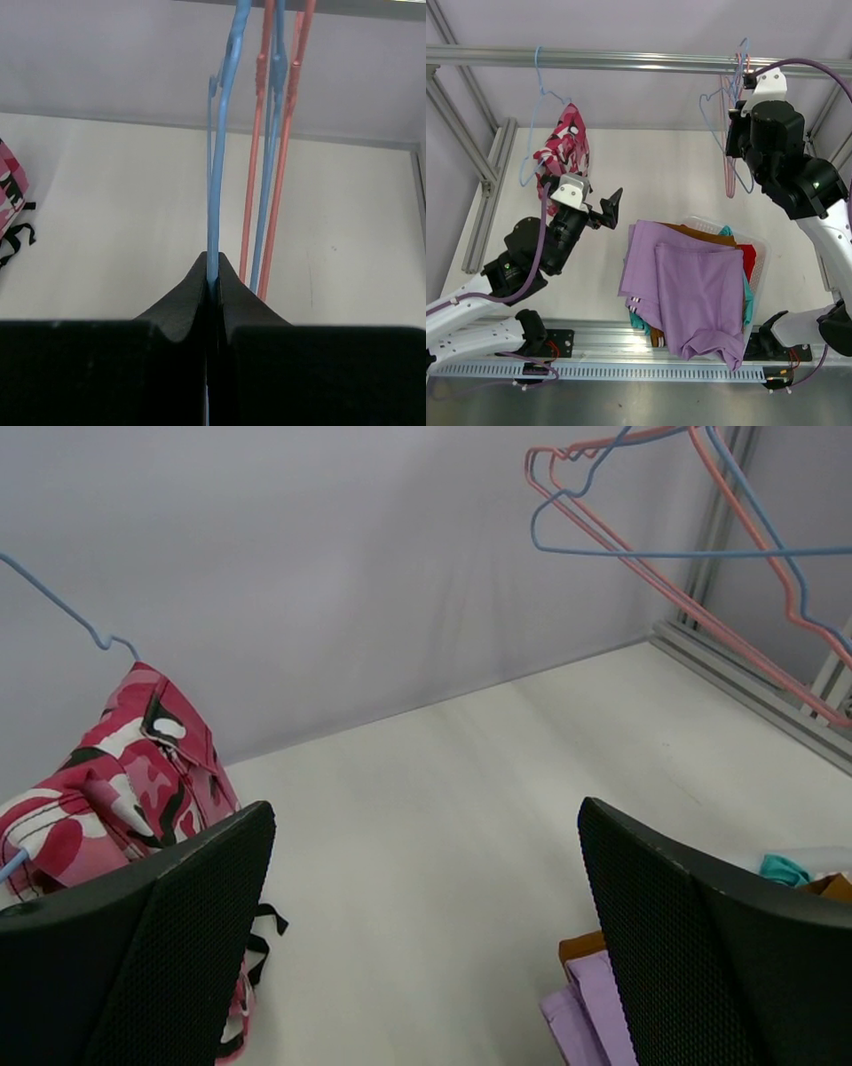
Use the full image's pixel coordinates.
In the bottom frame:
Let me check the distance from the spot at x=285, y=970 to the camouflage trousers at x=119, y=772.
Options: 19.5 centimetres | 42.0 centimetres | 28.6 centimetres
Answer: 28.6 centimetres
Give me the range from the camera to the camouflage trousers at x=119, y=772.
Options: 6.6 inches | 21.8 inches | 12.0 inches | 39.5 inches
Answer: 12.0 inches
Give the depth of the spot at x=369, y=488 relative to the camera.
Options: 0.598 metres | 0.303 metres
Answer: 0.598 metres
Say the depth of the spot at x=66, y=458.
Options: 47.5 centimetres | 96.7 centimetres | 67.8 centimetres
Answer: 47.5 centimetres
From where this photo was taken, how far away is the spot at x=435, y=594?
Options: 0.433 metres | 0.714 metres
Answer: 0.714 metres
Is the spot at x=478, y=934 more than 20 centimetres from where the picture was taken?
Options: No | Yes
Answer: Yes
